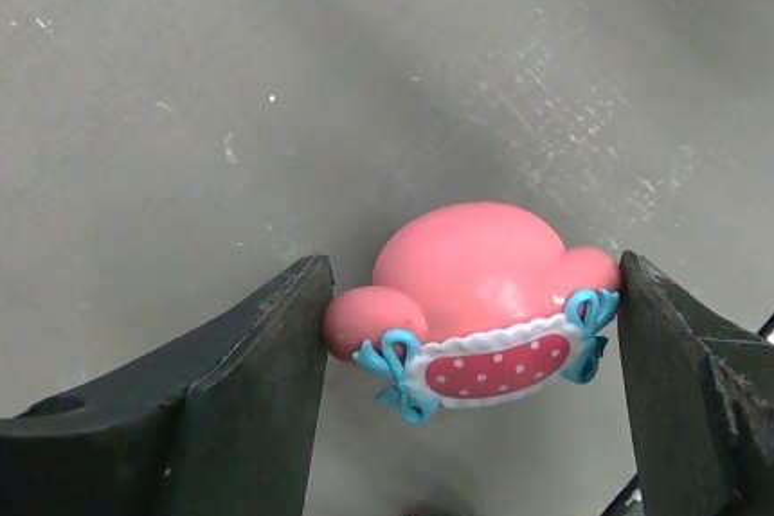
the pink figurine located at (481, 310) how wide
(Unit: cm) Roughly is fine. Around 4cm.
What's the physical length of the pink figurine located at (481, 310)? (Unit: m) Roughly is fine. Around 0.06m.
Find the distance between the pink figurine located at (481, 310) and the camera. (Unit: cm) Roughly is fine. Around 12cm.
